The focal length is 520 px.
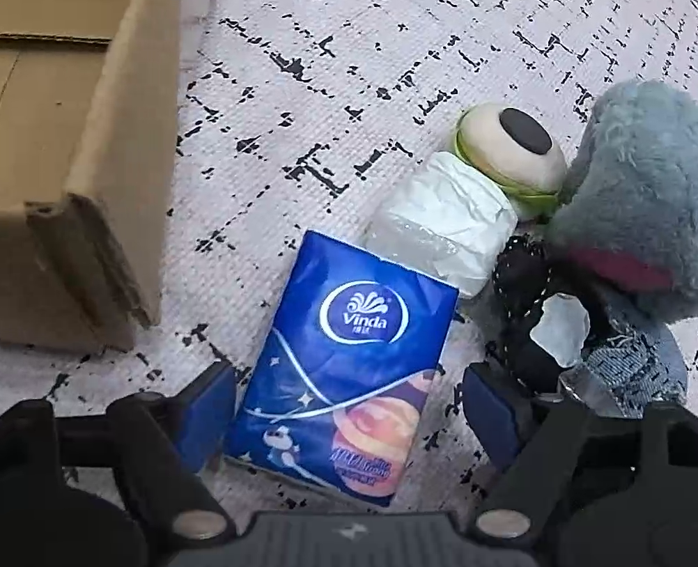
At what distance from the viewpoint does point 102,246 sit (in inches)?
3.15

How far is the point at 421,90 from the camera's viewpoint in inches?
8.67

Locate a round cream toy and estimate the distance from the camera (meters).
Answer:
(510, 154), 0.179 meters

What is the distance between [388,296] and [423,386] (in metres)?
0.028

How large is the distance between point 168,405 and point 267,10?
18.8 cm

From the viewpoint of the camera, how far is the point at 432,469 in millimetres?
162

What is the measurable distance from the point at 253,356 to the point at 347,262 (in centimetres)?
4.1

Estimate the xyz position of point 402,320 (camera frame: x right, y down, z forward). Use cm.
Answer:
(1.5, 1.1, 14.7)

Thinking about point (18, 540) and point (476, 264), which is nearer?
point (18, 540)

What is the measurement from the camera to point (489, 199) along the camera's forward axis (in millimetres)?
166

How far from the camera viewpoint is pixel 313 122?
0.653 feet

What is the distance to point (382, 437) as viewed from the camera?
0.440 feet

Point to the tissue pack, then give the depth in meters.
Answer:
(340,376), 0.138 meters

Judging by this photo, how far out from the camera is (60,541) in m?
0.052

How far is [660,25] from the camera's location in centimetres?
35.3

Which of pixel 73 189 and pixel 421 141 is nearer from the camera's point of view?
pixel 73 189

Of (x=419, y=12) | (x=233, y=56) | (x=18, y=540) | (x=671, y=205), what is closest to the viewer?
(x=18, y=540)

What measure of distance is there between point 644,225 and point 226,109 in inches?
6.17

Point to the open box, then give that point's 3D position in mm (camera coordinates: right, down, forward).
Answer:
(134, 119), at (-40, -30, 88)

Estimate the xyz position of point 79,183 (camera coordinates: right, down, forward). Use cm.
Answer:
(-3.9, -1.4, 6.6)

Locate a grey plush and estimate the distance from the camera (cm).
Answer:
[657,203], 13.6 cm
